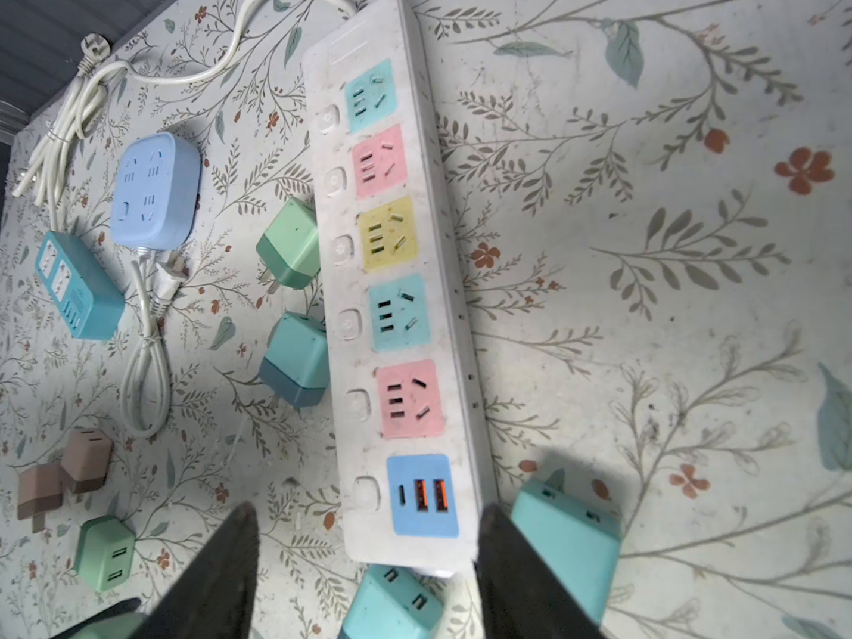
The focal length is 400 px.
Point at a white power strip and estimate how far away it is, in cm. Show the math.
Position in the image: (414, 456)
Edge pixels: (376, 1), (424, 570)
Apparent size = sqrt((424 - 376)^2 + (570 - 1)^2) = 571 px
Physical size: about 29.8 cm
Depth = focal length * physical size / apparent size = 400 * 29.8 / 571 = 20.9 cm
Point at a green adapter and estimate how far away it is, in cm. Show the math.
Position in the image: (105, 555)
Edge pixels: (78, 549), (132, 558)
Apparent size = sqrt((132 - 78)^2 + (558 - 549)^2) = 55 px
Physical size: about 4.6 cm
Depth = focal length * physical size / apparent size = 400 * 4.6 / 55 = 33.5 cm
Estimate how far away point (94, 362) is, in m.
0.432
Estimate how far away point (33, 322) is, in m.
0.531
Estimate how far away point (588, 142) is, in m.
0.202
